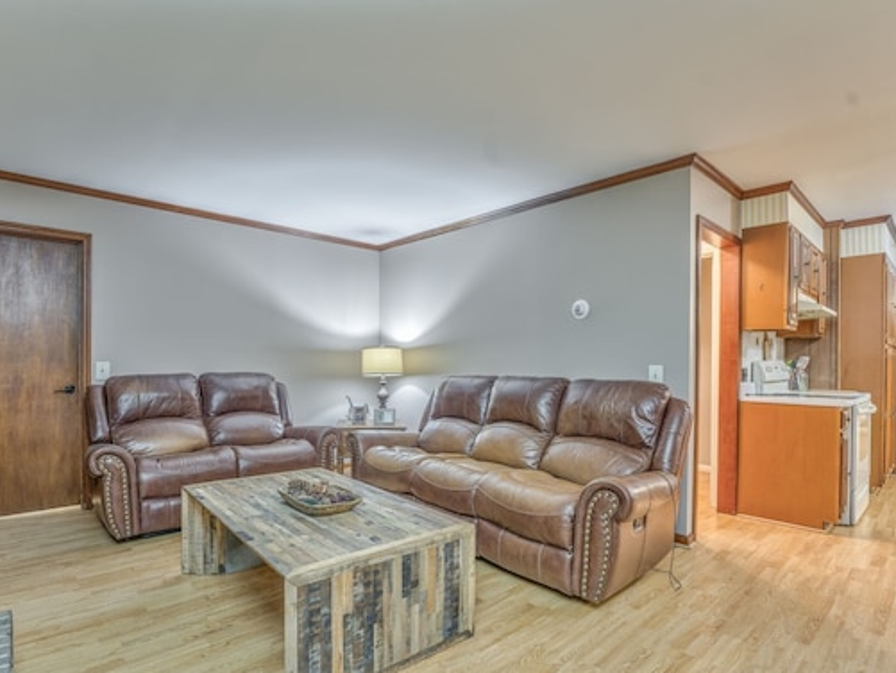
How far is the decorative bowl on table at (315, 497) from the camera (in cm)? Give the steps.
Opposite edges: (282, 486), (352, 509)
Physical span ≈ 33.0 cm
Span in pixels = √((352 − 282)² + (509 − 486)²) = 74 px
Focal length ≈ 530 px
Depth = focal length × physical span / span in pixels = 530 × 33.0 / 74 = 236.4 cm
